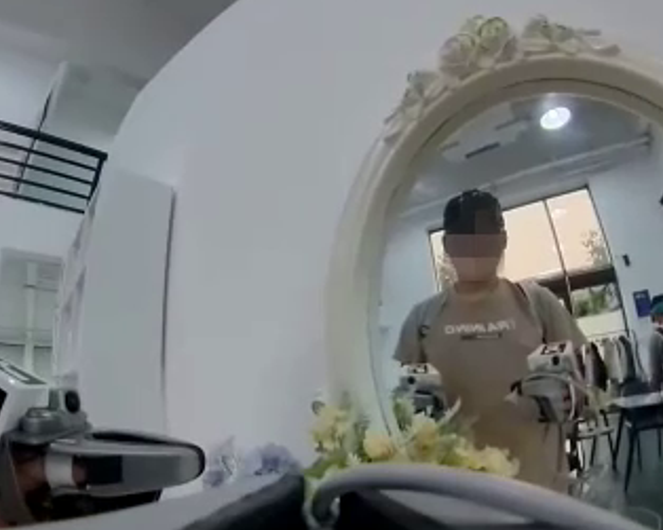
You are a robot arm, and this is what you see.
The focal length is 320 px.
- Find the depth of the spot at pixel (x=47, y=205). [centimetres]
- Approximately 251.8 cm.
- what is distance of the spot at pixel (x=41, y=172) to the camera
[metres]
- Approximately 2.531 m.
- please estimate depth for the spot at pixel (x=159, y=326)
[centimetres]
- Approximately 93.0 cm.
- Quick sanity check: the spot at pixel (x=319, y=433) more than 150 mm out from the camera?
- Yes.
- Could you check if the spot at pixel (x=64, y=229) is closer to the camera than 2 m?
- No.
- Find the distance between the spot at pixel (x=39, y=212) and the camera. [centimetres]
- Approximately 245.2 cm.
